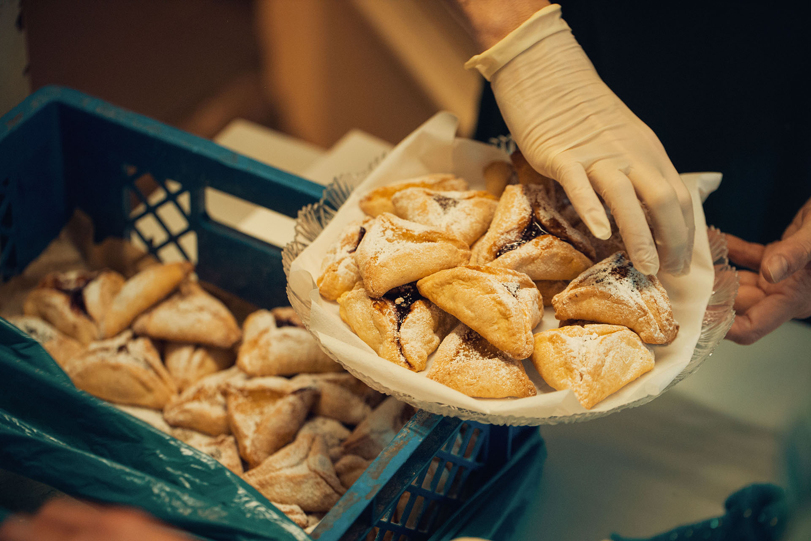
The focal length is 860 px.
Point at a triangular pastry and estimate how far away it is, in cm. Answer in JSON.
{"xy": [619, 299], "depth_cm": 54.1}
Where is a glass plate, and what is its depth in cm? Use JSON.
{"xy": [700, 352], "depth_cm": 56.2}
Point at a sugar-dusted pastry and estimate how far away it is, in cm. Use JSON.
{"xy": [590, 360], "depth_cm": 51.4}
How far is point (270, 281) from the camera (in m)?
0.728
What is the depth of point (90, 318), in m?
0.721
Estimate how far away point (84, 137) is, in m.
0.748
